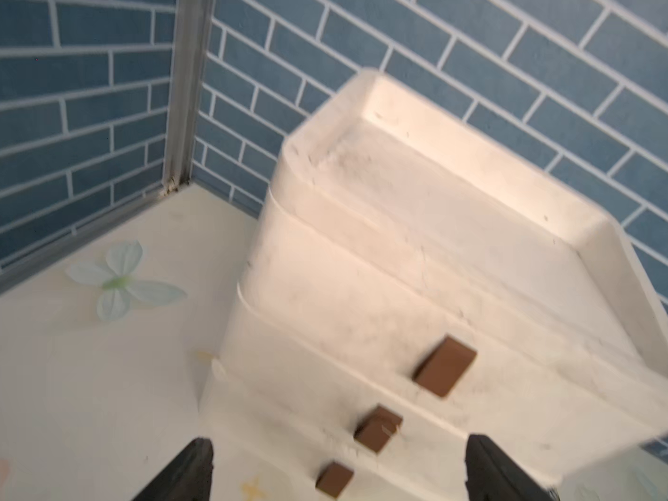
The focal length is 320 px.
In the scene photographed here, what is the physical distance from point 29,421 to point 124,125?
0.337 meters

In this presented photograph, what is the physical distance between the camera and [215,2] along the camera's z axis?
0.442 metres

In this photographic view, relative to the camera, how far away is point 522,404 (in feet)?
0.622

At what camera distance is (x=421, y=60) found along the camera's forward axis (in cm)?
40.5

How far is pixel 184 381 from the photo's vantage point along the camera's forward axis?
324mm

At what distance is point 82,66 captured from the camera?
346 mm

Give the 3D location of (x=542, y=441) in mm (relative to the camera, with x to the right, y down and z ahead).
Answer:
(134, 116, 198)

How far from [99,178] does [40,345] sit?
223 mm

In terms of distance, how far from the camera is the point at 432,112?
32.1 centimetres

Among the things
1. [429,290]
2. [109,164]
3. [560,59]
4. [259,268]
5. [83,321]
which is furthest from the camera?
[109,164]

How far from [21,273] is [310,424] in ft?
1.281

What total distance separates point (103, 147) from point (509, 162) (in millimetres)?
486

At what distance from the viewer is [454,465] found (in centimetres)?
22.5

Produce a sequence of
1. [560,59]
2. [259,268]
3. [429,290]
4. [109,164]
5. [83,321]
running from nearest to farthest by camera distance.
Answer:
[429,290] → [259,268] → [83,321] → [560,59] → [109,164]

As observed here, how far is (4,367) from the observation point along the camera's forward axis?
27.6cm

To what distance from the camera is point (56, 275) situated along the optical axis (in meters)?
0.353

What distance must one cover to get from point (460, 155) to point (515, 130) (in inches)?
5.53

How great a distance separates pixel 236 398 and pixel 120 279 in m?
0.228

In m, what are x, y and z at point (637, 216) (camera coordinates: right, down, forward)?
(0.404, -0.042, 0.418)

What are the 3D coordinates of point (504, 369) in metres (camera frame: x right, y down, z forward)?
(0.100, 0.066, 0.182)

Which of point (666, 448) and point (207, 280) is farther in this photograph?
point (666, 448)

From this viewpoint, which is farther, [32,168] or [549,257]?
[32,168]
